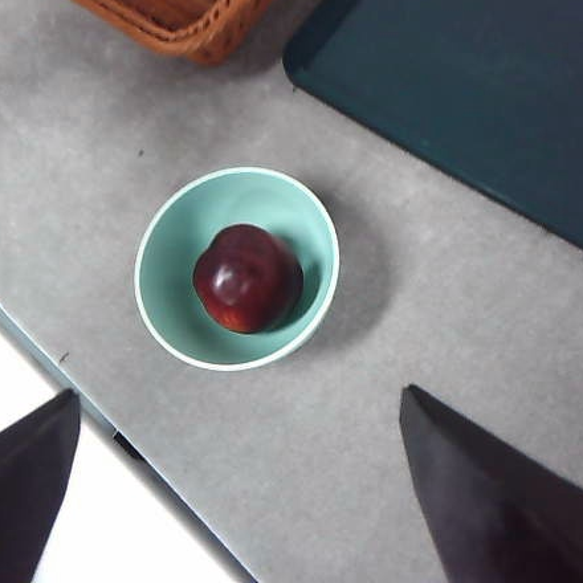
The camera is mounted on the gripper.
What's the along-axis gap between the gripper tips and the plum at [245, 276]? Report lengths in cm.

19.6 cm

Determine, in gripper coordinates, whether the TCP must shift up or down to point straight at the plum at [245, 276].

down

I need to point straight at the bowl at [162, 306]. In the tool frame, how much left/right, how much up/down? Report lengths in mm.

left 46 mm; down 79 mm

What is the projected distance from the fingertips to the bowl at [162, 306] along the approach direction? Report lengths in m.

0.214 m

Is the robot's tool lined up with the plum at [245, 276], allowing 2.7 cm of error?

no

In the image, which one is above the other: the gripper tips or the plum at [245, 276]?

the plum at [245, 276]

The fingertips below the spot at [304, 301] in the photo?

yes

